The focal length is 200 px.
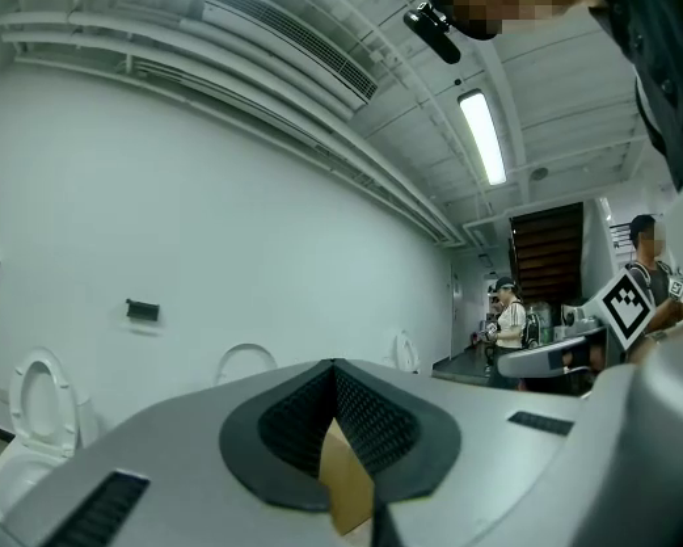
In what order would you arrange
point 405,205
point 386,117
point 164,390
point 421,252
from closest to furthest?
1. point 164,390
2. point 386,117
3. point 405,205
4. point 421,252

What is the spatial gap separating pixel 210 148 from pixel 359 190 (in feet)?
5.222

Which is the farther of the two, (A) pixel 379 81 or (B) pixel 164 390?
(A) pixel 379 81

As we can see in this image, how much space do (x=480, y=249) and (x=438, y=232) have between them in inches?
64.52

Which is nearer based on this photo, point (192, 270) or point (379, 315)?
point (192, 270)

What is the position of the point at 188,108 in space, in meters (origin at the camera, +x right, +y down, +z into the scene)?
(-1.137, -1.236, 0.951)

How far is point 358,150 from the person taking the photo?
1769 mm

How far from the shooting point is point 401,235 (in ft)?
8.879

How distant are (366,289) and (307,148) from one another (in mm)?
1509

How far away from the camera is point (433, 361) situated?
3001mm

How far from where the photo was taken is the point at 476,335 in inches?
194.52

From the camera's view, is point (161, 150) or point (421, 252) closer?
point (161, 150)

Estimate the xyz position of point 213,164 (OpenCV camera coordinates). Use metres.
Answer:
(-0.894, -0.760, 1.110)

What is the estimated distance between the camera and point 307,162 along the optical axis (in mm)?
1708

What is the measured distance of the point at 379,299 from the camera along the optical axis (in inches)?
85.89

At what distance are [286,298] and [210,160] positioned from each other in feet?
3.772

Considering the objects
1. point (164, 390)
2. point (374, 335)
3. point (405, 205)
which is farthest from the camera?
point (405, 205)

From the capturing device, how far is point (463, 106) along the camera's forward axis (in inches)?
39.83

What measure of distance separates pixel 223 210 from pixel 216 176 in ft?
0.857

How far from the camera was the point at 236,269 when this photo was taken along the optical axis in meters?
1.200

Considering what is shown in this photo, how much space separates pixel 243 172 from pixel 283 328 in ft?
3.957

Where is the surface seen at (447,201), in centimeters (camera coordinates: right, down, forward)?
(167.4, -110.9, 280.5)

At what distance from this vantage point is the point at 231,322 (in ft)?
3.739
